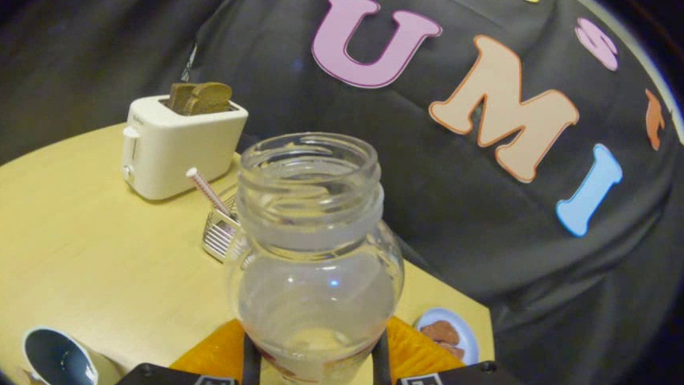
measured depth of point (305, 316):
74 mm
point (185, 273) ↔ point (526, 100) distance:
779 mm
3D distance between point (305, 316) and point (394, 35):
683 mm
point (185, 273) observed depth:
293 mm
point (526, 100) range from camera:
467 mm
